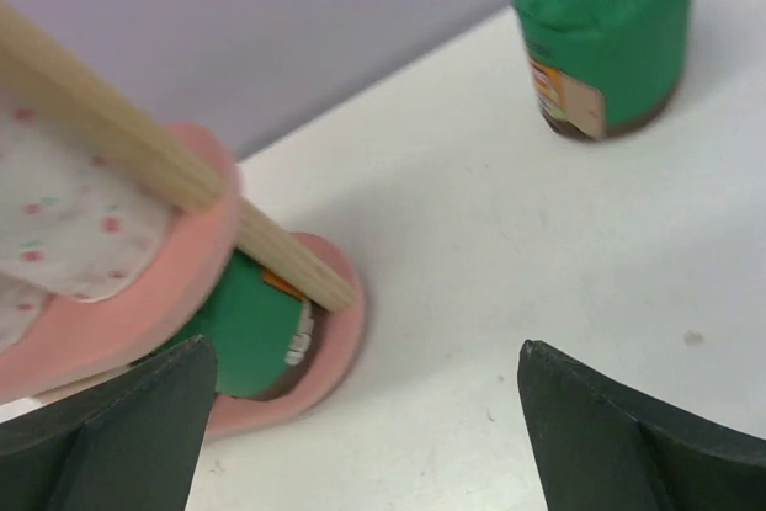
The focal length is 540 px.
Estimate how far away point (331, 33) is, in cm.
54.7
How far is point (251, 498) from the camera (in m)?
0.456
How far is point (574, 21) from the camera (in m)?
0.348
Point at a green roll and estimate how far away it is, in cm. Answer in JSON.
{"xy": [607, 35], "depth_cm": 34.4}
